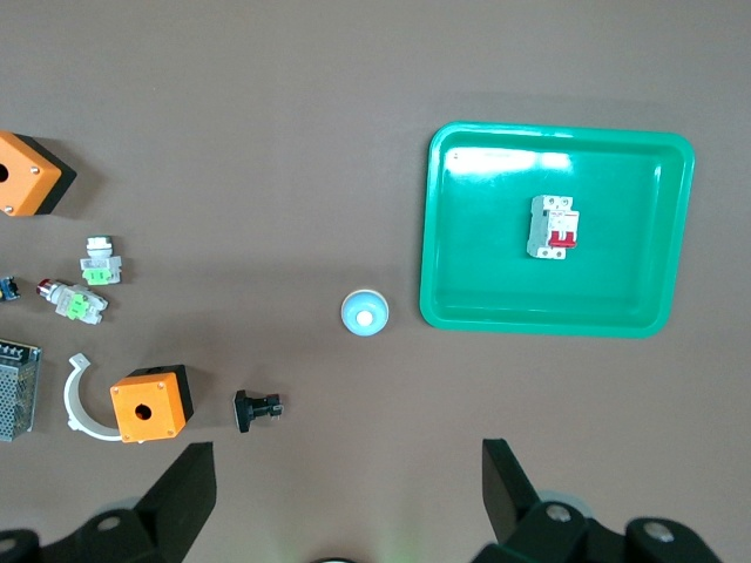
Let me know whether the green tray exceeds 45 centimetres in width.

no

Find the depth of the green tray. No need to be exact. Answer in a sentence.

The distance from the camera to the green tray is 61 centimetres.

